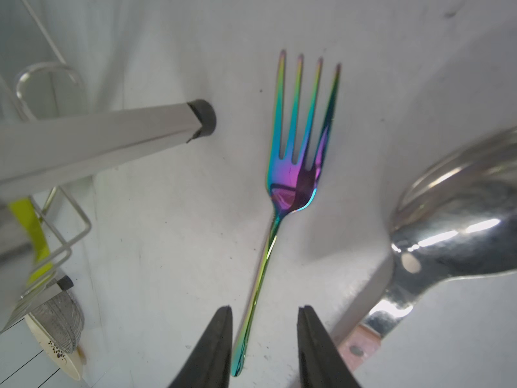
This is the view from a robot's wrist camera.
To bring the pale pink handle and the gripper together by moving only the gripper, which way should it go in the camera view: right or left?
right

With col = int(2 * x / width), which index would the pale pink handle get, column 1 or column 0?
column 1

